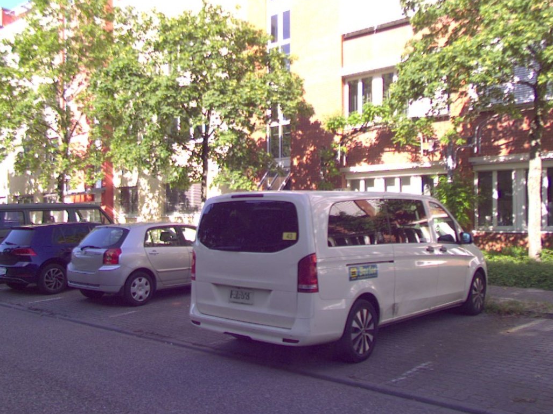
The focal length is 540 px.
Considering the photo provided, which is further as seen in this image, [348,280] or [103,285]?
[103,285]

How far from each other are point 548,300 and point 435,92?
4169 mm

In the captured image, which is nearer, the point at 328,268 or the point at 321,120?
the point at 328,268

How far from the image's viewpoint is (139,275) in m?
9.37

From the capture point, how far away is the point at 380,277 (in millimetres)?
6003

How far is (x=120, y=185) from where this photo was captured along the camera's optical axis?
93.2 ft

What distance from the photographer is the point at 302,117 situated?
694 inches

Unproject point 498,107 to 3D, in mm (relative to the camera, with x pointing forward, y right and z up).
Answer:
(13440, 5409, 2375)

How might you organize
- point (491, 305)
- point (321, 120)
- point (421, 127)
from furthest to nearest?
point (321, 120) > point (421, 127) > point (491, 305)

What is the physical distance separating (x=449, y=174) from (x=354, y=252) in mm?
11720

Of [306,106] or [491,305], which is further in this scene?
[306,106]

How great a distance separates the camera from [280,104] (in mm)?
15323

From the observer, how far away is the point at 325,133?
18.9 metres

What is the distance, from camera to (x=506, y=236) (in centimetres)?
1526

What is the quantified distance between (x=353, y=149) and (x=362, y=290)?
14.4 meters

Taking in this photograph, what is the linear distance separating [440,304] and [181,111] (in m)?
9.73

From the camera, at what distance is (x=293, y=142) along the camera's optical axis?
69.7 ft

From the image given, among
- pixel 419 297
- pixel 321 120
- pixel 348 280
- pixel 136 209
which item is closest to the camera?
pixel 348 280

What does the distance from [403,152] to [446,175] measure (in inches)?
63.5

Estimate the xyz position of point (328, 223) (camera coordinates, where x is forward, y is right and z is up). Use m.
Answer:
(5.43, 0.51, -0.17)

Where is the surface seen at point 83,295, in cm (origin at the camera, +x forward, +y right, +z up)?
(1039, -381, -171)

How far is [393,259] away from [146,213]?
22.2m

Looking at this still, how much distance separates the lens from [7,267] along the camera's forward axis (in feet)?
34.6
